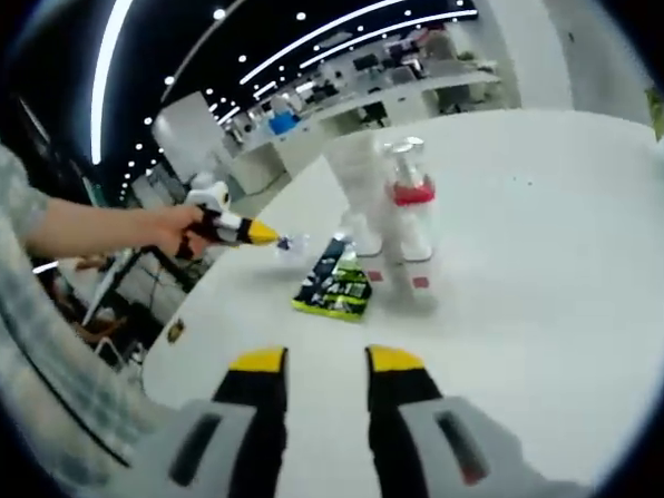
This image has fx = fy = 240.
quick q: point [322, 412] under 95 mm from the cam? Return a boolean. False
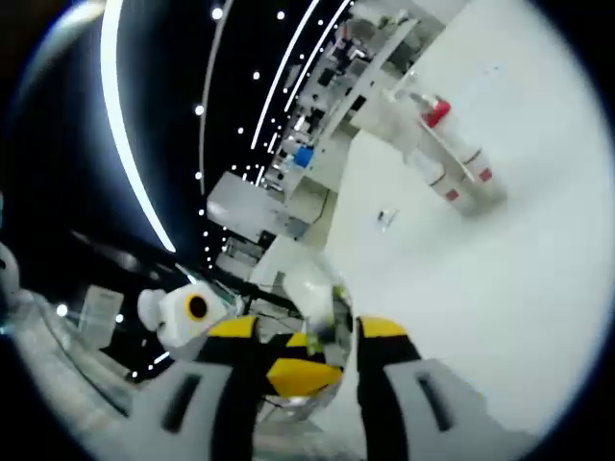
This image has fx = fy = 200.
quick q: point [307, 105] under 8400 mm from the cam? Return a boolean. True
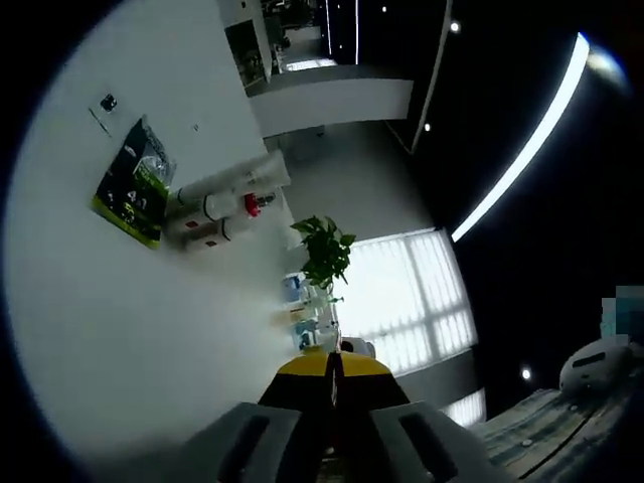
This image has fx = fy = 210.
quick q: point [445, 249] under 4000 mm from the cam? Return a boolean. True
